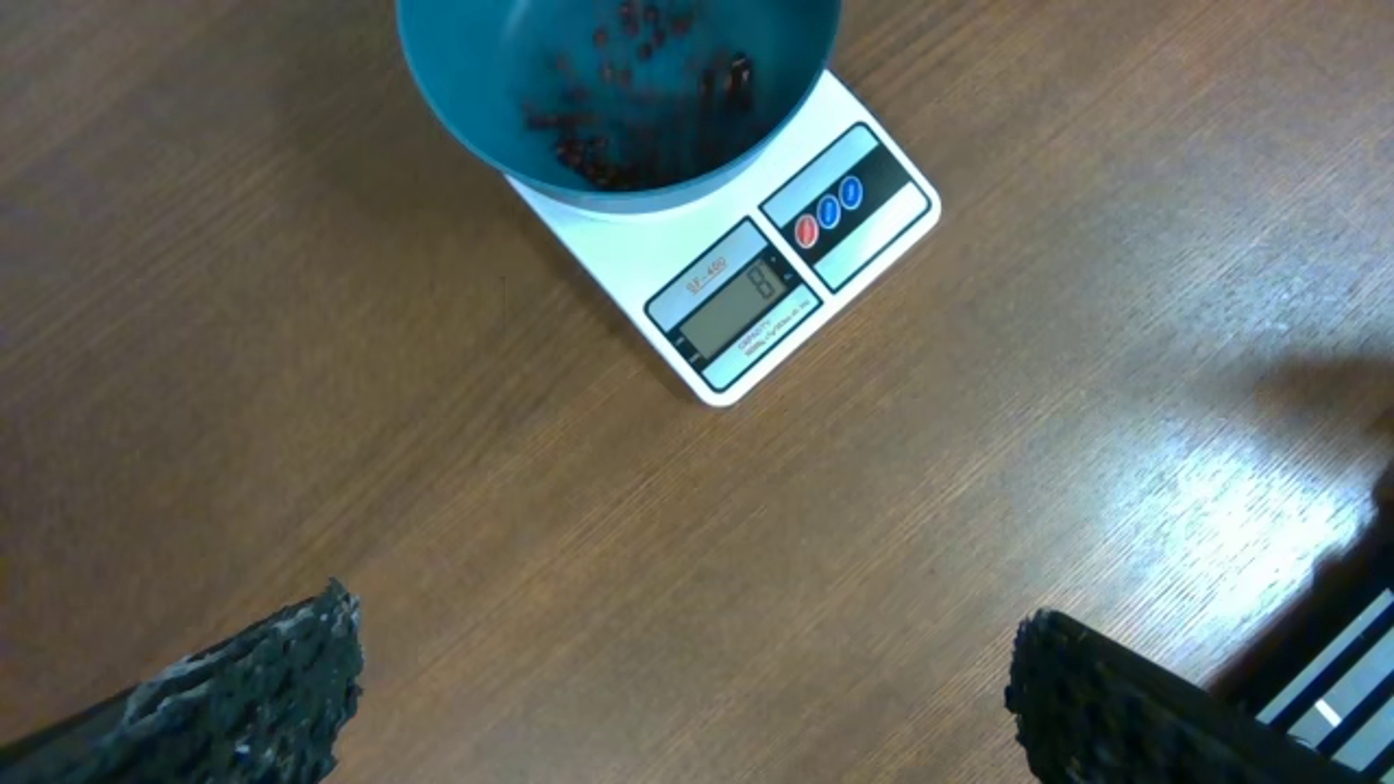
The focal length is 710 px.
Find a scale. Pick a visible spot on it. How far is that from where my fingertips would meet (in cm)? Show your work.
Where the fingertips would meet: at (691, 643), depth ≈ 9.5 cm
Scale: at (732, 271), depth ≈ 33.5 cm
Forward = object depth - fingertip depth = 33.5 - 9.5 = 24.0 cm
Right of the fingertips ≈ 1.7 cm
Down from the fingertips ≈ -9.1 cm
Total distance = √(forward² + right² + down²) = √(24.0² + 1.7² + (-9.1)²) = 25.7 cm
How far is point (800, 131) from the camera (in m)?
0.340
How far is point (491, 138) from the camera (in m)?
0.299
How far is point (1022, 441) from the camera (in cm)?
34.5
